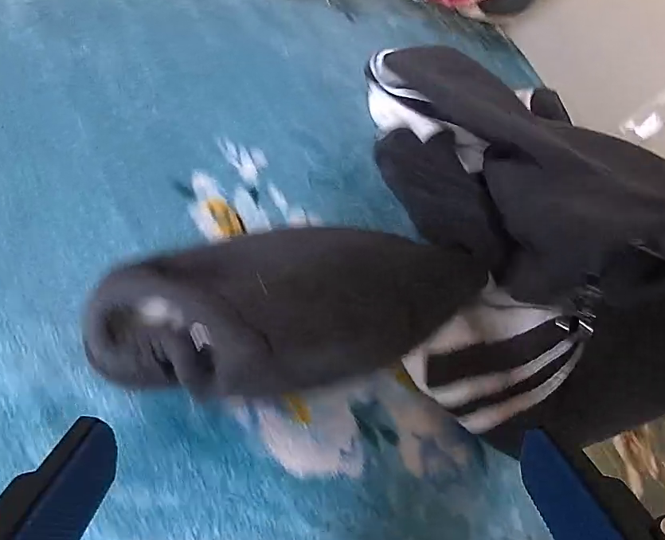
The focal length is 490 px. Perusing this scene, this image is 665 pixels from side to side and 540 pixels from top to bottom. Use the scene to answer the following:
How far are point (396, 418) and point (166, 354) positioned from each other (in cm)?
14.7

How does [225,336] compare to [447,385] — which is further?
[447,385]

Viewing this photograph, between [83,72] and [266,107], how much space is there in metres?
0.133

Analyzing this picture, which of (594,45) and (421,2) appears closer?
(421,2)

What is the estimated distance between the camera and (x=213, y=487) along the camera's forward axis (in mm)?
175

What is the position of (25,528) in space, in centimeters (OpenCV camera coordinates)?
(-5.1, 4.3, 6.1)

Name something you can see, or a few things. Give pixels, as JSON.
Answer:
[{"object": "black-and-white striped hem", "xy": [506, 366]}, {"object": "jacket", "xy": [584, 211]}]

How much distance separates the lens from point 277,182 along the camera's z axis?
0.296 metres

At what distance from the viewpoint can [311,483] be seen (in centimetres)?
20.6

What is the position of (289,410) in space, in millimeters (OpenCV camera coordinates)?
(-20, 65, 219)

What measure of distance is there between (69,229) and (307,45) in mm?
308

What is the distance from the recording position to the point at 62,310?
169 mm

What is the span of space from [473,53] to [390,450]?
0.831 m

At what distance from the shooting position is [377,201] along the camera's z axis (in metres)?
0.359

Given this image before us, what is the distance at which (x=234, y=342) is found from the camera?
0.155m

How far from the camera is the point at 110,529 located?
5.48 inches

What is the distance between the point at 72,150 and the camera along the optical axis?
20.5cm
